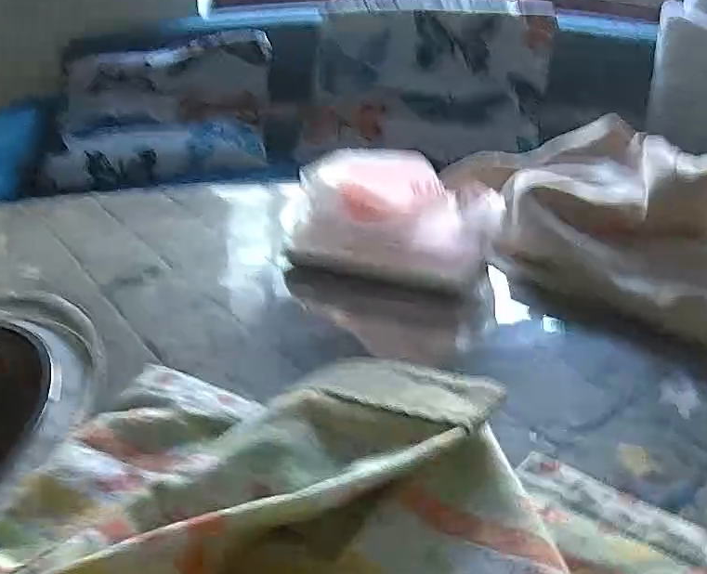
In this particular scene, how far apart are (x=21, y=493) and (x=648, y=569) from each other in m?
0.251

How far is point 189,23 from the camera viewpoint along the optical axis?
187.0 centimetres

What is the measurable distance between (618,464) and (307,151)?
5.202ft

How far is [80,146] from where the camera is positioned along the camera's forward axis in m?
1.720

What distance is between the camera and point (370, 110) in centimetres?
175.1

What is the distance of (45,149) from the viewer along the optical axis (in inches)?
70.68

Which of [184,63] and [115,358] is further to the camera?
[184,63]

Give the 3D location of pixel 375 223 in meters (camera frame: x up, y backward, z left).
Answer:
(0.039, -0.416, -0.013)

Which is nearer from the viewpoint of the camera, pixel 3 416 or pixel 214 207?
pixel 3 416

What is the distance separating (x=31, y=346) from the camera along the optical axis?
0.387 metres

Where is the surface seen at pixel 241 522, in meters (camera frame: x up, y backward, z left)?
(-0.073, -0.206, 0.036)

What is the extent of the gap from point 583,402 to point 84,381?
0.256 metres

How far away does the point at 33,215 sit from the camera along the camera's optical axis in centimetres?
59.0

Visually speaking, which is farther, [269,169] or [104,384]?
[269,169]

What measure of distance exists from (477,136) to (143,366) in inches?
58.39

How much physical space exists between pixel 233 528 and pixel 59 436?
0.489 feet

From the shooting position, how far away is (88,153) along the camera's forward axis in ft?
5.559

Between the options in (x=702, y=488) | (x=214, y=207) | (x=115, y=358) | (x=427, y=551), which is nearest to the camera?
(x=427, y=551)

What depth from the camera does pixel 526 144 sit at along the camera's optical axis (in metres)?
1.713

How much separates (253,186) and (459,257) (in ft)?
0.837

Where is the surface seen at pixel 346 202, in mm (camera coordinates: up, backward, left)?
(53, -430, 4)

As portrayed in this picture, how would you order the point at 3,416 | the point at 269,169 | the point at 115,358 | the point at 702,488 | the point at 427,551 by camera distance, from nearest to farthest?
1. the point at 427,551
2. the point at 702,488
3. the point at 3,416
4. the point at 115,358
5. the point at 269,169

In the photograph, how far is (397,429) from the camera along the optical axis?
0.250 metres
